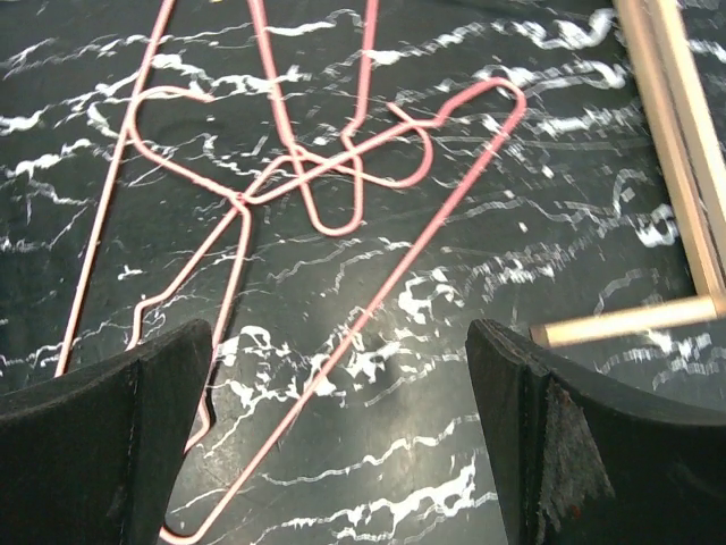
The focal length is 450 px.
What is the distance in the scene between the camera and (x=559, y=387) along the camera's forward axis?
8.7 cm

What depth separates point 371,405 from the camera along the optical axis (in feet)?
1.00

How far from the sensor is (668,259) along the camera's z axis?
334 mm

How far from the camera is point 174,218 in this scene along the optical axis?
1.029 ft

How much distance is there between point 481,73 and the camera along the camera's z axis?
0.35 metres

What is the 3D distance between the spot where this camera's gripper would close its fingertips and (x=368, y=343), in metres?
0.16

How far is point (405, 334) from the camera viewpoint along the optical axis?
1.026ft

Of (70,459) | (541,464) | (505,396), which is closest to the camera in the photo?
(70,459)

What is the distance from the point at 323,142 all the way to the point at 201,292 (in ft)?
0.46

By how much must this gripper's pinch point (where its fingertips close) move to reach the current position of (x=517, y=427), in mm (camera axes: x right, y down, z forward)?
(45, 19, -43)

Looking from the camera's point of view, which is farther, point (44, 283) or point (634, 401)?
point (44, 283)

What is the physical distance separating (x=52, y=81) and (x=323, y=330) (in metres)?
0.27

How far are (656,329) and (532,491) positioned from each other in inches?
11.38

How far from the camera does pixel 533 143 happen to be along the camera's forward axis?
341mm

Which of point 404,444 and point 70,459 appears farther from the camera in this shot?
point 404,444

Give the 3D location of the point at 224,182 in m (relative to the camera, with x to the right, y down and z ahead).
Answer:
(-0.101, -0.068, 0.320)

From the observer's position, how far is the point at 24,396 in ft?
0.26

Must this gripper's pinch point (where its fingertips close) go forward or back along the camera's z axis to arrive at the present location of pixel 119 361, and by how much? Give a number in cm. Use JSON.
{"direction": "back", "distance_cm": 5.0}

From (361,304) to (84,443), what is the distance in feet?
0.79

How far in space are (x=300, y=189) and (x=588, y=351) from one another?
238mm

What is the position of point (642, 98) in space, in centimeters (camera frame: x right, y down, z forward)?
(22.1, -14.1, 35.0)

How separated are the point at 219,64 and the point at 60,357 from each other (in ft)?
0.77

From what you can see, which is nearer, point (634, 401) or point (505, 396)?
point (634, 401)

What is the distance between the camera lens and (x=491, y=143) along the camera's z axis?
33.5 cm

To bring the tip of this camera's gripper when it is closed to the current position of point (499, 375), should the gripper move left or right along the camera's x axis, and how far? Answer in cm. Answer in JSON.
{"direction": "right", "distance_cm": 4.4}

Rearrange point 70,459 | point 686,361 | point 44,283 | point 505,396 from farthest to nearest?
point 686,361
point 44,283
point 505,396
point 70,459

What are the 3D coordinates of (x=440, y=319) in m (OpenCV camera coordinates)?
(0.054, 0.030, 0.316)
